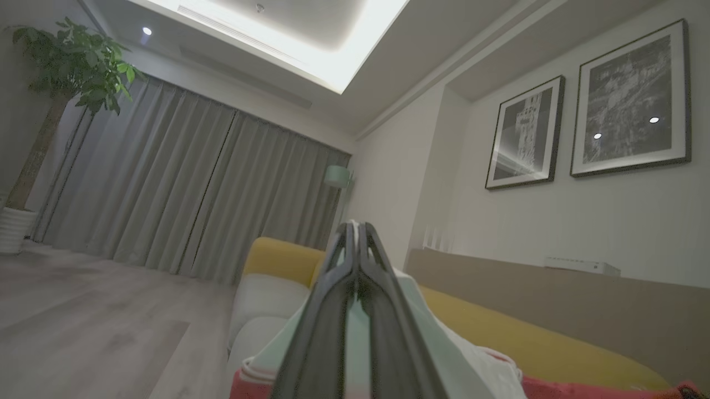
camera distance: the spot at pixel 169,373 less than the spot at pixel 191,219? Reply YES or NO.
=> YES.
If I'm looking through this camera, how far away is the spot at pixel 332,219? Answer in centimetres.
=> 369 cm.
Is the spot at pixel 518,168 or the spot at pixel 238,112 the nearer one?
=> The spot at pixel 518,168.
Need to know if the spot at pixel 452,57 is further from the camera than the spot at pixel 333,112. Reply YES or NO.
=> NO.
